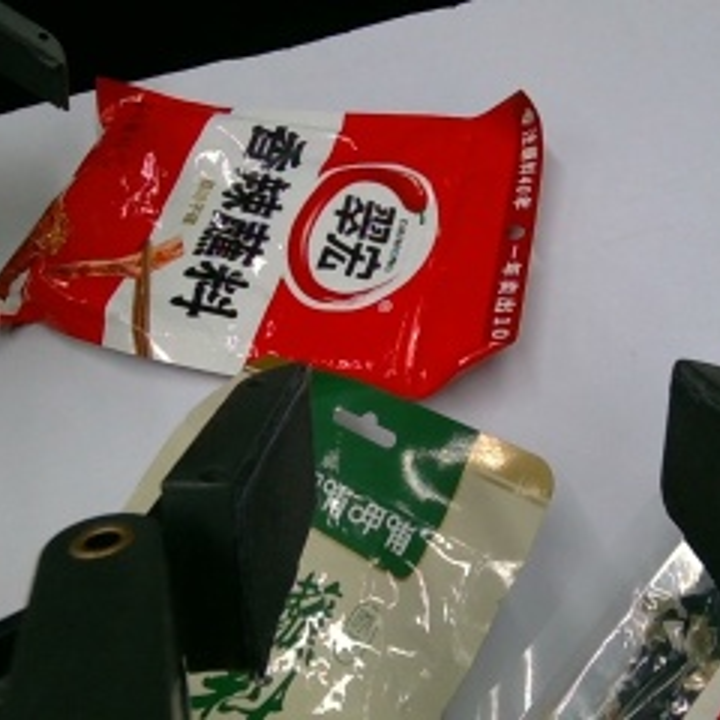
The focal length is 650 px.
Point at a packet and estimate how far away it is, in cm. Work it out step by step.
Location: (310, 238)
Opposite edges: (60, 193), (530, 252)
Size in pixels = sqrt((530 - 60)^2 + (252 - 193)^2) = 474 px
Physical size ≈ 19.7 cm
Distance = focal length * physical size / size in pixels = 650 * 19.7 / 474 = 27.0 cm
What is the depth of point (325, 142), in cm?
31.1
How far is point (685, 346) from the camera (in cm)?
24.5
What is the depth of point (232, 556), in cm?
6.7
